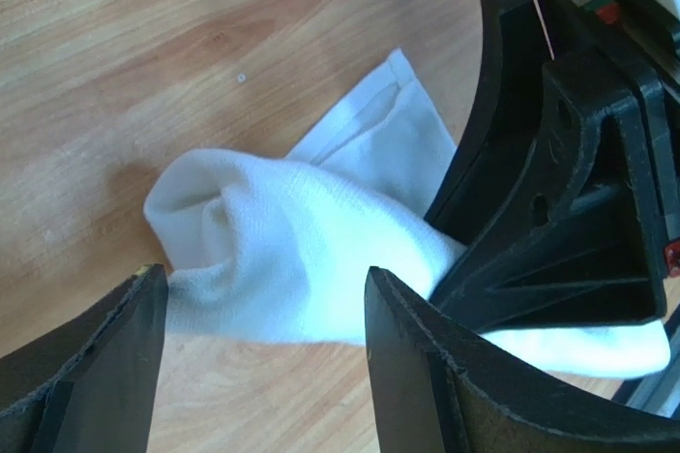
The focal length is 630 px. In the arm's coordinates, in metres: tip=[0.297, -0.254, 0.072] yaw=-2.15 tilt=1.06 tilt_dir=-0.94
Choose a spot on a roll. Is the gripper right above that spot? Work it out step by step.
Roll: pixel (280, 251)
Spot straight below the gripper: (217, 282)
Gap right in the image ≈ 0.016 m
Gap up in the image ≈ 0.010 m
Image right, in the arm's axes = (cos(yaw), sin(yaw)) = (cos(-2.15), sin(-2.15)) = (-0.547, -0.837)
Image up, in the arm's axes = (-sin(yaw), cos(yaw)) = (0.837, -0.547)
Move = gap right × image right + gap up × image up = 0.016 × (-0.547, -0.837) + 0.010 × (0.837, -0.547) = (0.000, -0.019) m
Goal = tip + move = (0.297, -0.254) + (0.000, -0.019) = (0.297, -0.273) m
Length of the move = √(0.000² + (-0.019)²) = 0.019 m
Lined up (within 0.02 m)? 0.019 < 0.02, so yes
